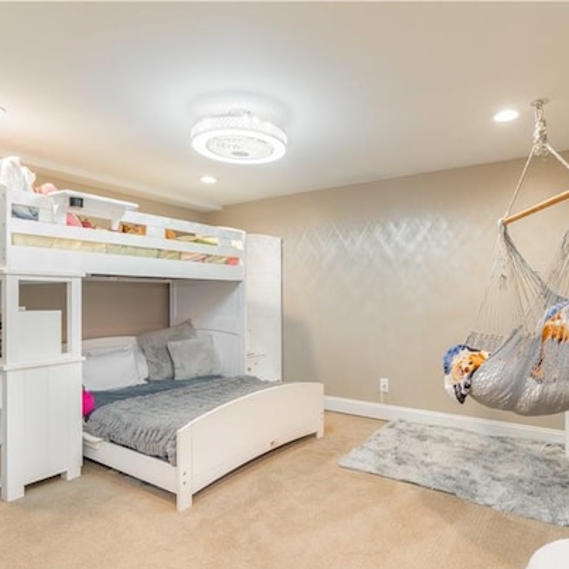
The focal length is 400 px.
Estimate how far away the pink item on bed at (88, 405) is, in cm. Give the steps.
Edge pixels: (85, 387), (84, 419)
Actual size ~ 21.9 cm
Size in pixels = sqrt((85 - 84)**2 + (419 - 387)**2) = 32 px
Distance from the camera = focal length * actual size / size in pixels = 400 * 21.9 / 32 = 273.8 cm
